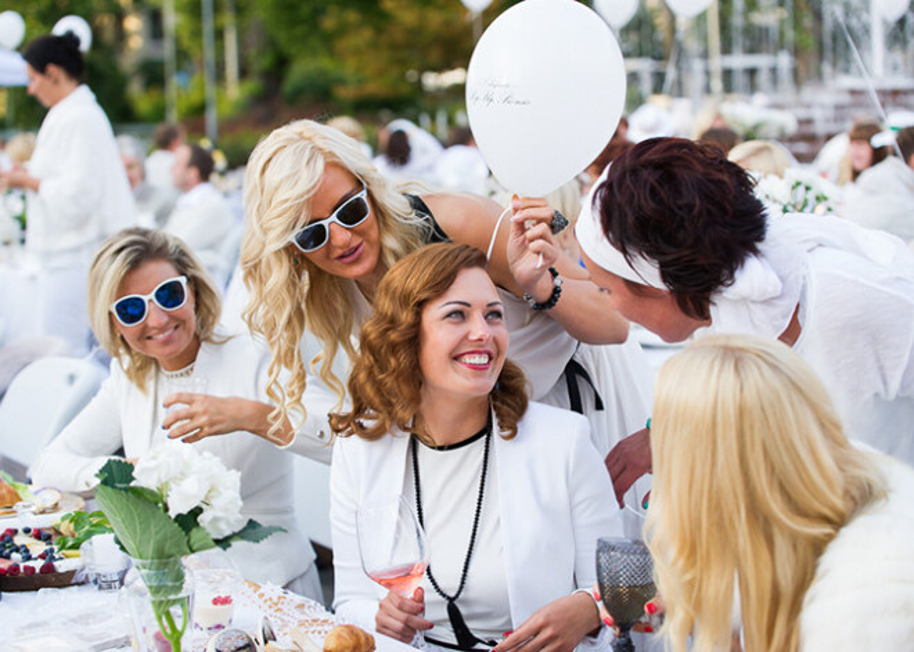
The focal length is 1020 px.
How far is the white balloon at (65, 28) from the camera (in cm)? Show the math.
Edge pixels: (55, 23), (91, 45)
Actual size ≈ 29.6 cm
Size in pixels = √((91 - 55)² + (45 - 23)²) = 42 px
Distance = focal length · actual size / size in pixels = 1020 · 29.6 / 42 = 718.9 cm
